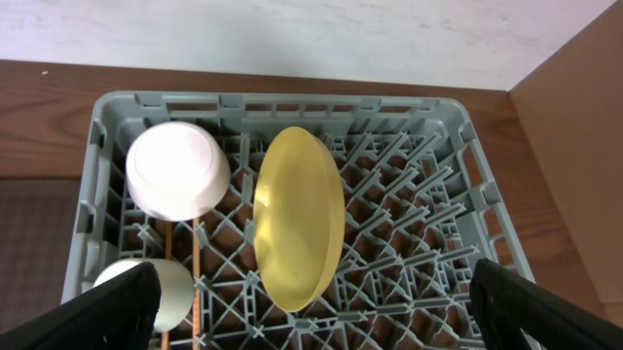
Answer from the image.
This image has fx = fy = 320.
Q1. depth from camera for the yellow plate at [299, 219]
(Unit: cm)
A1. 34.9 centimetres

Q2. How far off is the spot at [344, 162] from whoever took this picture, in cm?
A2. 48.3 centimetres

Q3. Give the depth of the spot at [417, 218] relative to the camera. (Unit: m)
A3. 0.450 metres

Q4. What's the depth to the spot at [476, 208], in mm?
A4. 440 millimetres

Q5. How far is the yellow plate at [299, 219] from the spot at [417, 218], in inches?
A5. 7.6 inches

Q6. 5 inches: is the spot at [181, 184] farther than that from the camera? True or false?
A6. true

